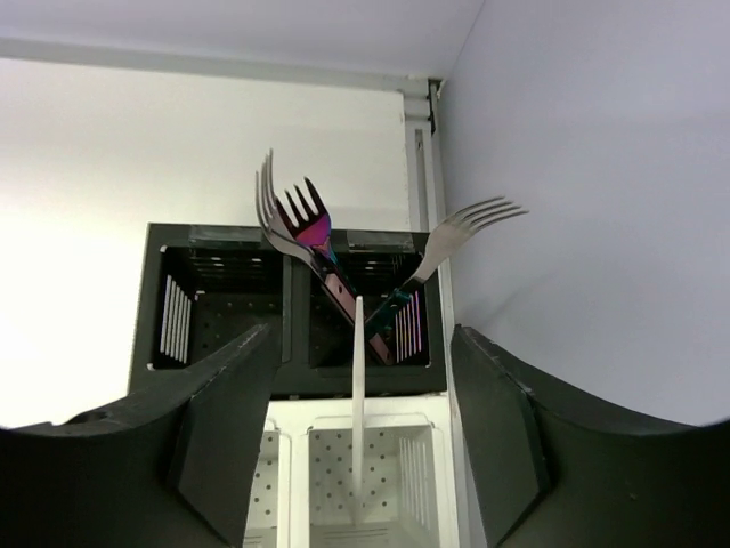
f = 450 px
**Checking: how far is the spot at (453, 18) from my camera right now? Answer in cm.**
44.7 centimeters.

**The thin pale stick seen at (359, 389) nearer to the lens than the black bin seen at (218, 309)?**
Yes.

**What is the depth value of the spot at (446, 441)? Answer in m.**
0.268 meters.

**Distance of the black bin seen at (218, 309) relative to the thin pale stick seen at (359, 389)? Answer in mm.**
171 millimeters.

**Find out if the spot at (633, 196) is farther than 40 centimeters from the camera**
No.

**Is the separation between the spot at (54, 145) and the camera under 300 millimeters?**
No.

